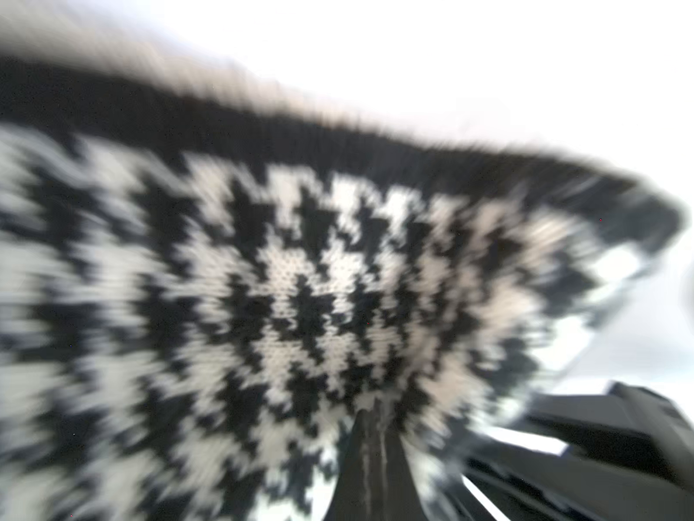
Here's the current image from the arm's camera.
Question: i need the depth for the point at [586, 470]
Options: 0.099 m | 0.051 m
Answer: 0.099 m

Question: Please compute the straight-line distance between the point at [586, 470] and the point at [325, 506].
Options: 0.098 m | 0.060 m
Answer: 0.098 m

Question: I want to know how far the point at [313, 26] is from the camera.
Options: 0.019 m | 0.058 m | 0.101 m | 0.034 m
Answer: 0.101 m

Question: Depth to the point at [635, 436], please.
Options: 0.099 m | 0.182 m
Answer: 0.099 m

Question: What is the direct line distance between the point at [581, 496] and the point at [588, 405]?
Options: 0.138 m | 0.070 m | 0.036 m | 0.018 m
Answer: 0.036 m

